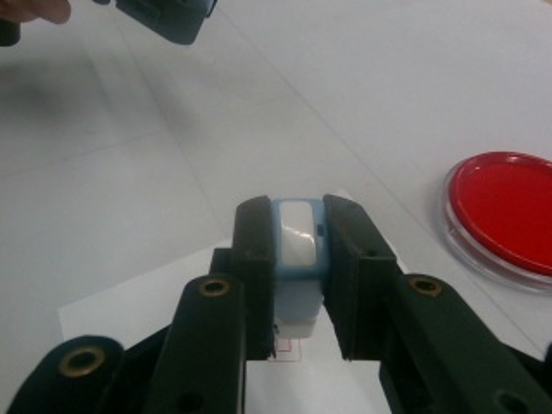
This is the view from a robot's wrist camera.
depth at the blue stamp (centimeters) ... 9.0
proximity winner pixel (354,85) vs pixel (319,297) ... pixel (319,297)
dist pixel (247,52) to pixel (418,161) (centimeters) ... 16.2
